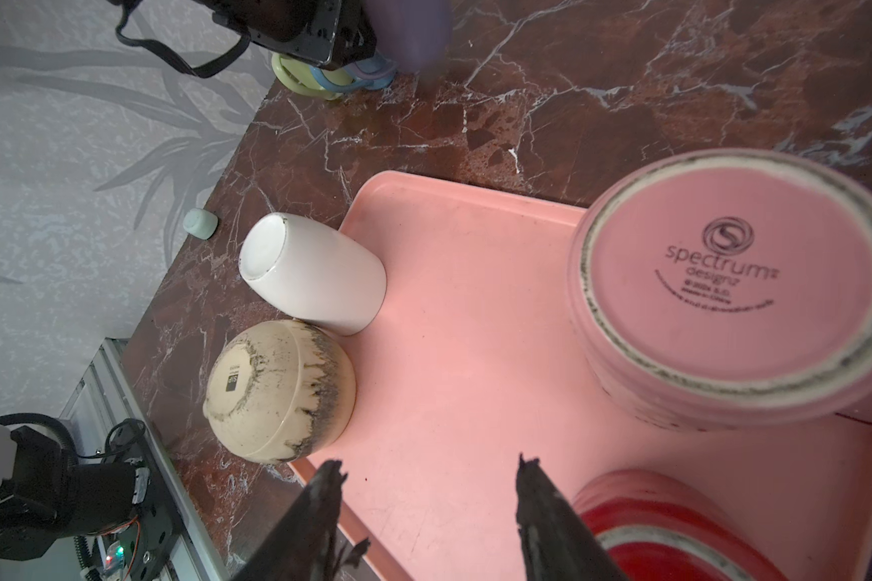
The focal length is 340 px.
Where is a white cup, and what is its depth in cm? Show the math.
Pixel: (308, 268)
Edges: (245, 239), (380, 306)
Size in the image = sqrt((380 - 245)**2 + (306 - 239)**2) = 151 px
True size ~ 11.8 cm
Distance = focal length * true size / size in the image = 340 * 11.8 / 151 = 26.6 cm
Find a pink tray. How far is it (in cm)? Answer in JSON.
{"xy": [478, 389], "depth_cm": 24.3}
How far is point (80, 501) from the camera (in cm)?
33.1
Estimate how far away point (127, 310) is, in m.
0.599
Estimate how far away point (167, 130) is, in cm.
57.1
